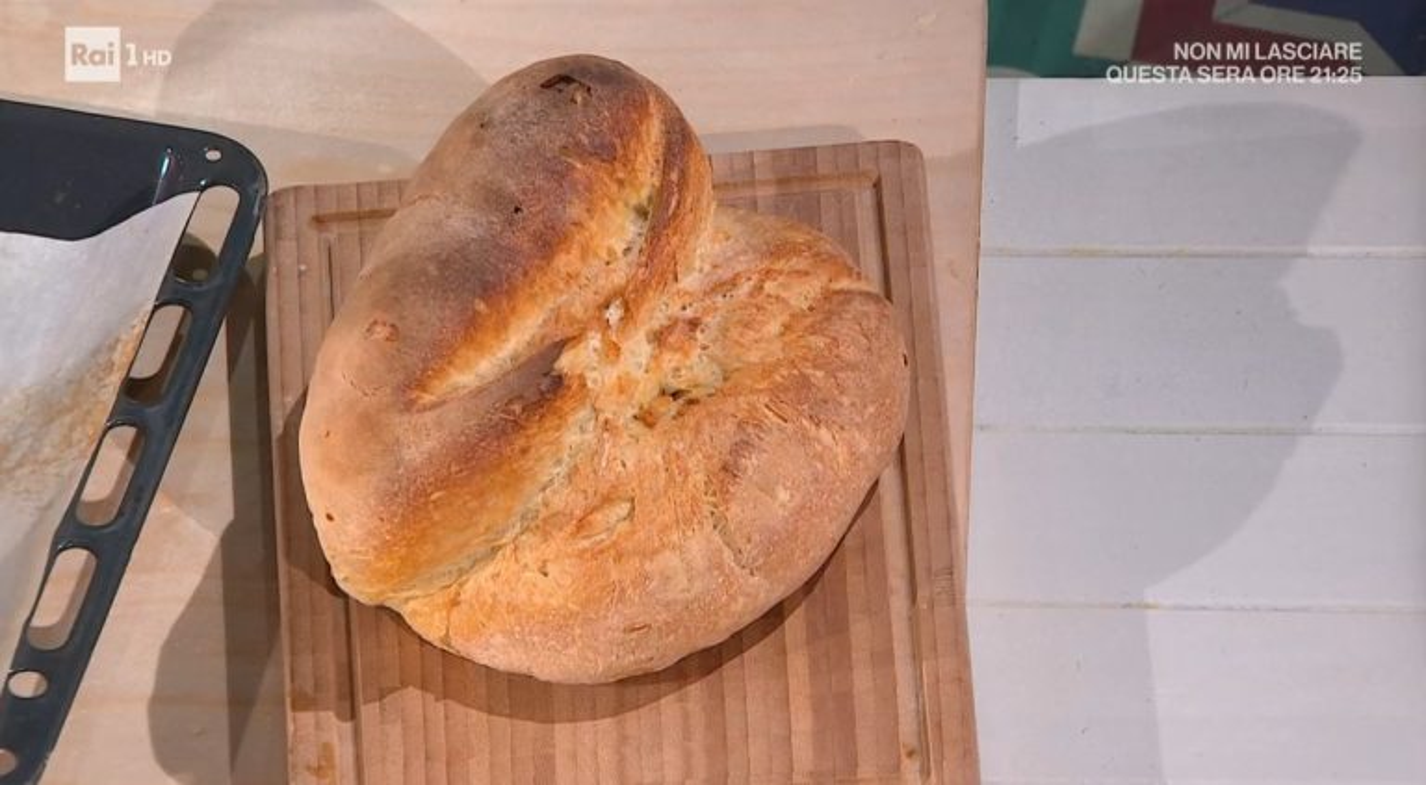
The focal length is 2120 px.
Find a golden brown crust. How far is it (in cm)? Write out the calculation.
Location: (591, 390)
Edges: (513, 669), (669, 101)
Size in pixels = √((669 − 513)² + (669 − 101)²) = 589 px
True size ≈ 29.0 cm
Distance = focal length × true size ÷ size in pixels = 2120 × 29.0 ÷ 589 = 104.4 cm
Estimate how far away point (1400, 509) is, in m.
1.418
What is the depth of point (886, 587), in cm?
113.8
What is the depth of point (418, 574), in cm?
105.0
